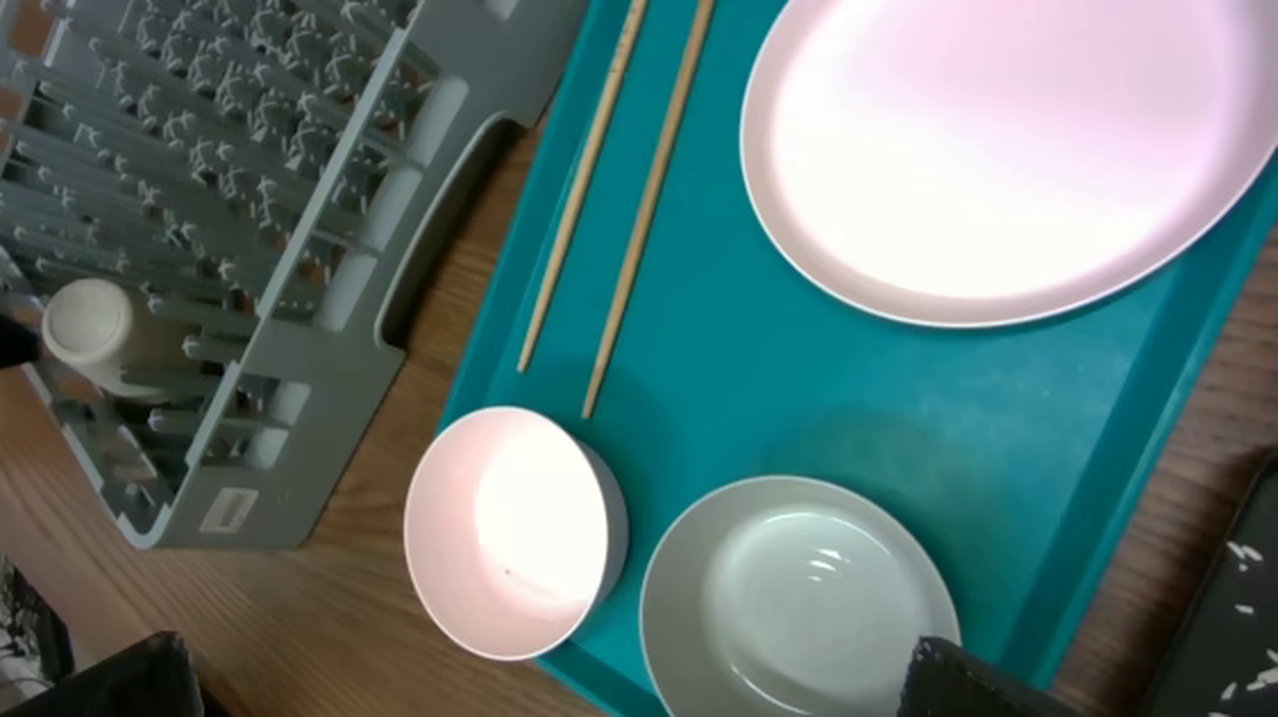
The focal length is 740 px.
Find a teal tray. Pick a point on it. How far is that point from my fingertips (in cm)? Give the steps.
Where the fingertips would meet: pixel (543, 676), depth ~ 9.5 cm
Teal tray: pixel (993, 429), depth ~ 29.1 cm
Ahead = object depth - fingertip depth = 29.1 - 9.5 = 19.6 cm
Right of the fingertips ~ 17.8 cm
Down from the fingertips ~ -2.5 cm
Total distance = sqrt(ahead**2 + right**2 + down**2) = sqrt(19.6**2 + 17.8**2 + (-2.5)**2) = 26.6 cm
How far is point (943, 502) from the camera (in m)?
0.298
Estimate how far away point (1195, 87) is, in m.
0.267
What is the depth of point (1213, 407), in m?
0.256
